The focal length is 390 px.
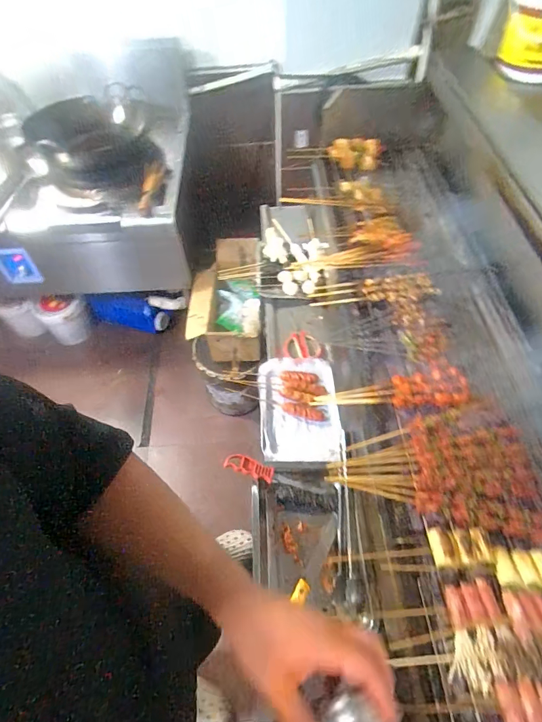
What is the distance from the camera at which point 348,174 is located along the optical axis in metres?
1.288

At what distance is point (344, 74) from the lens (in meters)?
1.614

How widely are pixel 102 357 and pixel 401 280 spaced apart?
1679 millimetres

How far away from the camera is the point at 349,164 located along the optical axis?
48.73 inches

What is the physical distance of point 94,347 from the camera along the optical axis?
2.027 metres

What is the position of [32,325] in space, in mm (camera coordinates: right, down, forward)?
(-1211, -176, 1941)

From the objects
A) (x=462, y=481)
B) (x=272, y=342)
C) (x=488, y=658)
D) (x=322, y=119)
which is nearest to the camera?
(x=488, y=658)

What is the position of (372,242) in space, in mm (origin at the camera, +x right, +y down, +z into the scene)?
(241, -281, 956)

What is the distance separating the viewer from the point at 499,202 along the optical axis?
2.867ft

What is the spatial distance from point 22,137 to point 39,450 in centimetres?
177.8

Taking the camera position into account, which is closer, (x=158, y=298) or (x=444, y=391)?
(x=444, y=391)

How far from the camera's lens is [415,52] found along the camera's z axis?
5.071 ft

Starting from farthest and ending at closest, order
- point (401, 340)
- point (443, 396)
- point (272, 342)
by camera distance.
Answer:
1. point (272, 342)
2. point (401, 340)
3. point (443, 396)

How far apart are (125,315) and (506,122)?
1.661 metres

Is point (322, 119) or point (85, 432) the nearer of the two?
point (85, 432)

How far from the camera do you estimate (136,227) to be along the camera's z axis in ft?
4.454

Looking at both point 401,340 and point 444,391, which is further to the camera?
point 401,340

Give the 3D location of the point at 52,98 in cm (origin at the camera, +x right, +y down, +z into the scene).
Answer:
(-93.7, -112.3, 168.9)

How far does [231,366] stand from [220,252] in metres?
0.481

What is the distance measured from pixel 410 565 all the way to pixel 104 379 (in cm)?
192.5

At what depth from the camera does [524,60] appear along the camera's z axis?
1039 mm

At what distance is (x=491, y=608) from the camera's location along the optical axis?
491mm

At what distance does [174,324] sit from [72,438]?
1648mm
